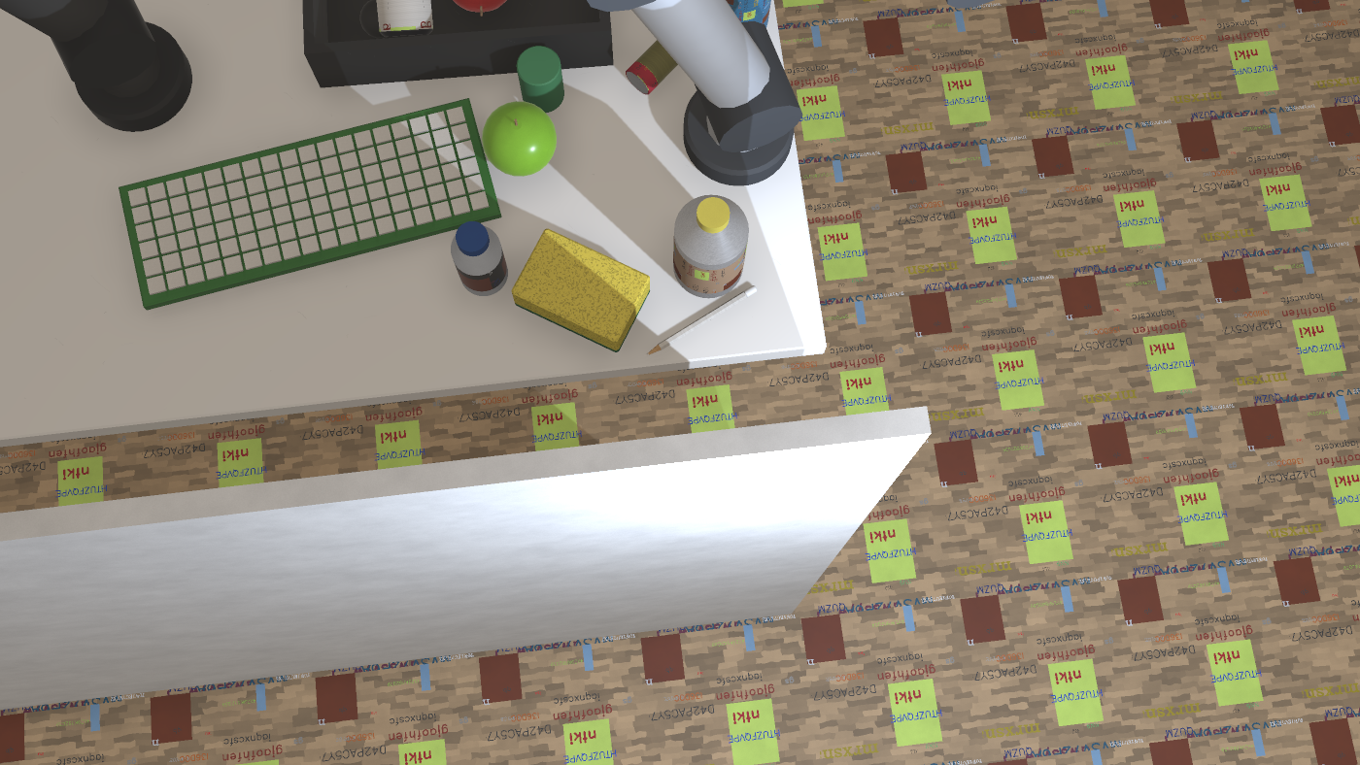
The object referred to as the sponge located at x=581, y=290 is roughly 0.12 m long.
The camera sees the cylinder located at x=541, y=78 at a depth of 1.50 m.
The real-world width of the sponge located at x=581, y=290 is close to 0.08 m.
